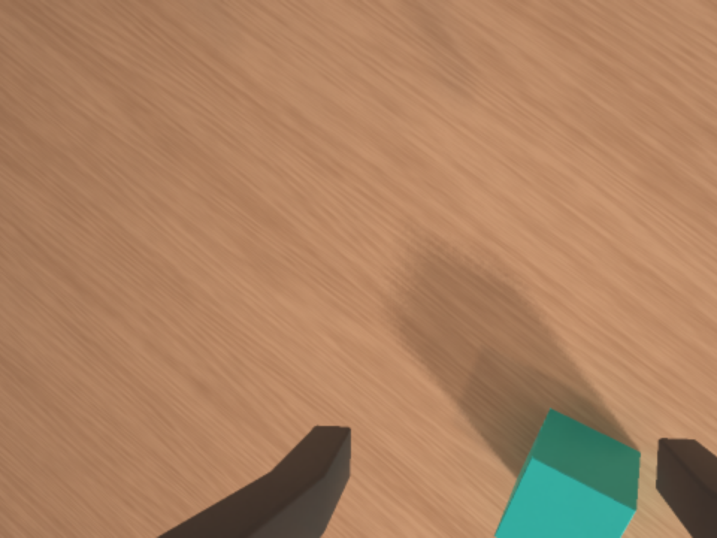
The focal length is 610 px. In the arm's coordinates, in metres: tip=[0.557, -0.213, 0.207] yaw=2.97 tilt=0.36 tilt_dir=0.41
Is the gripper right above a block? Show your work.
Block: pixel (572, 484)
Spot straight below the gripper: (576, 299)
Error right in the image ~ 0.009 m
Error up in the image ~ -0.057 m
Image right, in the arm's axes = (cos(yaw), sin(yaw)) = (cos(2.97), sin(2.97)) = (-0.985, 0.171)
Image up, in the arm's axes = (-sin(yaw), cos(yaw)) = (-0.171, -0.985)
Move = error right * image right + error up * image up = 0.009 * (-0.985, 0.171) + (-0.057) * (-0.171, -0.985) = (0.001, 0.058) m
Target = tip + move = (0.557, -0.213) + (0.001, 0.058) = (0.558, -0.155) m
Length of the move = sqrt(0.001**2 + 0.058**2) = 0.058 m
Lined up (within 0.02 m)? 0.058 >= 0.02, so no
